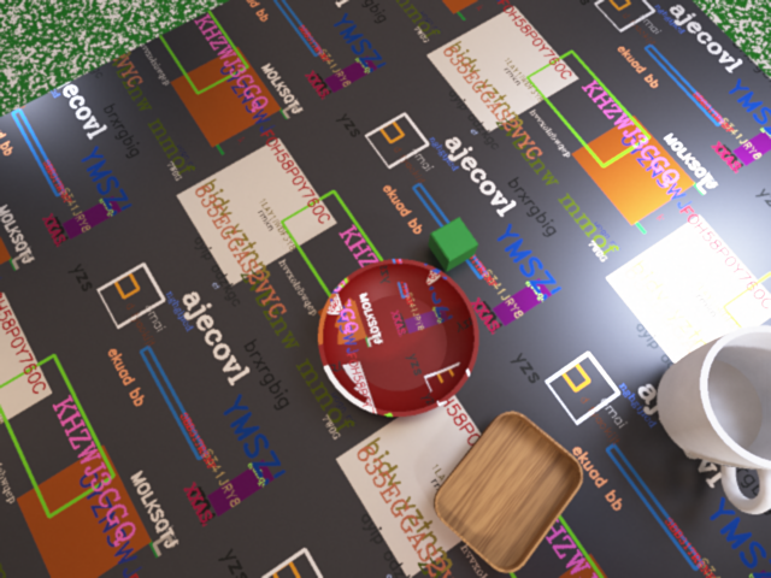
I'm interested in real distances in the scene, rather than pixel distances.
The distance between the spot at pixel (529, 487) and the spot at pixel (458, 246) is 20.3 cm.
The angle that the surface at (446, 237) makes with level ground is 0°.
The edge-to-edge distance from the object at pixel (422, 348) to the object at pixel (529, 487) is 3.9 cm.
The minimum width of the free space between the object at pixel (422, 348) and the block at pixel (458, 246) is 1.3 cm.
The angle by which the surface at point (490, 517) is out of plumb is 90°.
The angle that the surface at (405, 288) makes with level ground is 42°.
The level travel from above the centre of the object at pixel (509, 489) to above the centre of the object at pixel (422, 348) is 14.5 cm.
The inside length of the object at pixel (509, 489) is 10.0 cm.
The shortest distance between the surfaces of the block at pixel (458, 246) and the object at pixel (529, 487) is 13.0 cm.
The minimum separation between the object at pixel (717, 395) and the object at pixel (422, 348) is 15.1 cm.
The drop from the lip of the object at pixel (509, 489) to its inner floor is 1.5 cm.
